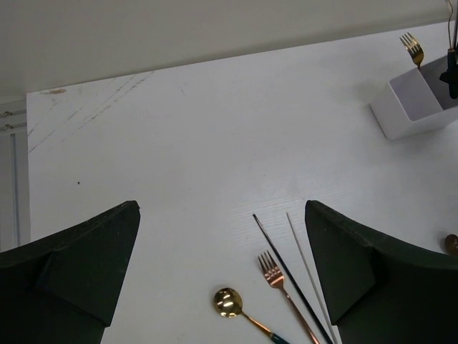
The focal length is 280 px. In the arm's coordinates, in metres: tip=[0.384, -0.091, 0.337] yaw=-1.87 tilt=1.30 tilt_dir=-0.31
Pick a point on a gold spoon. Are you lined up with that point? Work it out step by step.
Gold spoon: pixel (227, 304)
Spot straight below the gripper: (215, 266)
Offset right in the image ≈ 0.019 m
Offset up in the image ≈ -0.055 m
Image right, in the arm's axes = (cos(yaw), sin(yaw)) = (cos(-1.87), sin(-1.87)) = (-0.295, -0.956)
Image up, in the arm's axes = (-sin(yaw), cos(yaw)) = (0.956, -0.295)
Move = offset right × image right + offset up × image up = 0.019 × (-0.295, -0.956) + (-0.055) × (0.956, -0.295) = (-0.058, -0.002) m
New position = tip + move = (0.384, -0.091) + (-0.058, -0.002) = (0.326, -0.093) m
Distance to move = √((-0.058)² + (-0.002)²) = 0.058 m
Lined up (within 0.02 m)? 0.058 ≥ 0.02, so no
